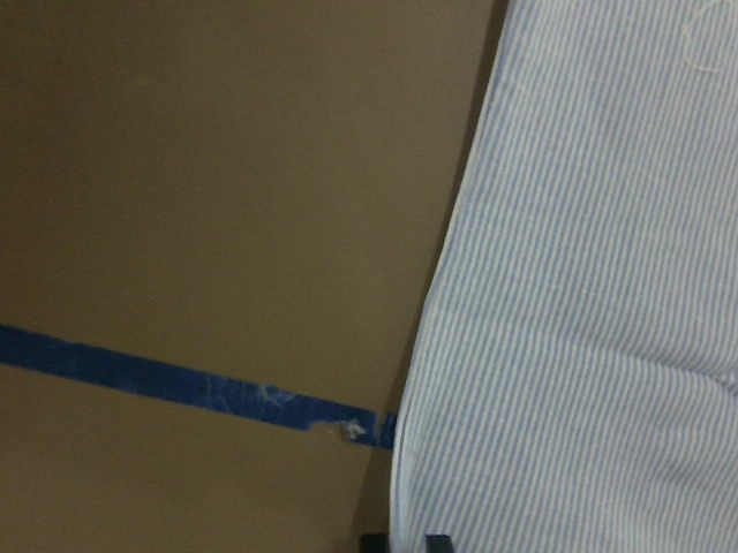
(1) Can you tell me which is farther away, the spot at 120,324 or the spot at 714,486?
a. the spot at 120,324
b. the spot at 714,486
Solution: b. the spot at 714,486
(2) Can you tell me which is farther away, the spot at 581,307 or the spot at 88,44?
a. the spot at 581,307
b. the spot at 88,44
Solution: a. the spot at 581,307
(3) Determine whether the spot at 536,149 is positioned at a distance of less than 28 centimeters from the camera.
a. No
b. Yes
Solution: b. Yes
